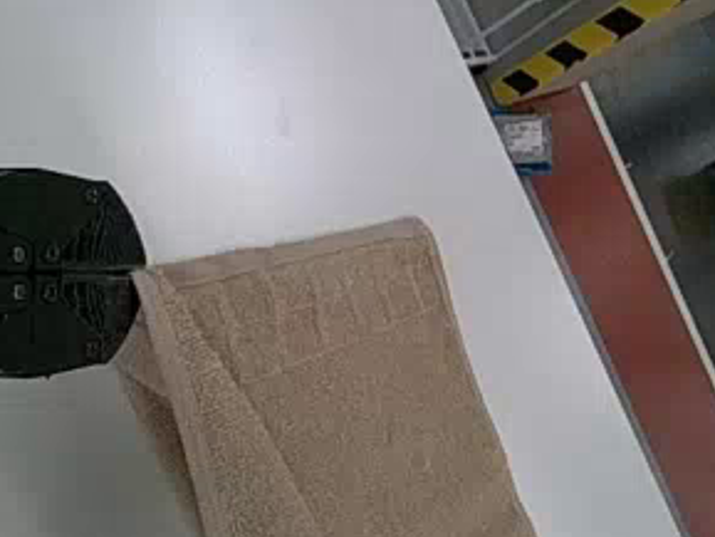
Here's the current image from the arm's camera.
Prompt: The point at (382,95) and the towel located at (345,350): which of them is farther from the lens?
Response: point at (382,95)

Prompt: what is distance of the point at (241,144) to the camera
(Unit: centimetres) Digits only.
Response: 32.0

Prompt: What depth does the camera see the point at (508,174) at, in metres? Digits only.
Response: 0.502

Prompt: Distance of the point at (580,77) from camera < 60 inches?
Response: No.

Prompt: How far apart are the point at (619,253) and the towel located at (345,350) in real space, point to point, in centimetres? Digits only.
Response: 250.4

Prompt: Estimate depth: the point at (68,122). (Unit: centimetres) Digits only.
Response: 25.8

